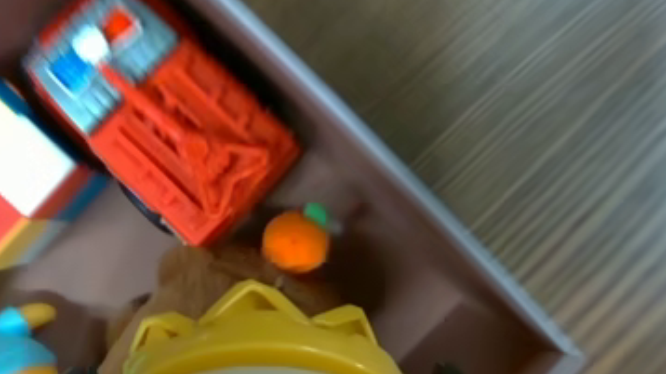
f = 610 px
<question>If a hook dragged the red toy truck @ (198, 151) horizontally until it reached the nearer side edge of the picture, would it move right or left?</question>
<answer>left</answer>
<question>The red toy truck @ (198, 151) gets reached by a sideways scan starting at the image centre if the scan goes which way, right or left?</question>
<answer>left</answer>
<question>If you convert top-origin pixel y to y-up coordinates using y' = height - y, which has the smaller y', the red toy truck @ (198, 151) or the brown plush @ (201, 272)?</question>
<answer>the brown plush</answer>
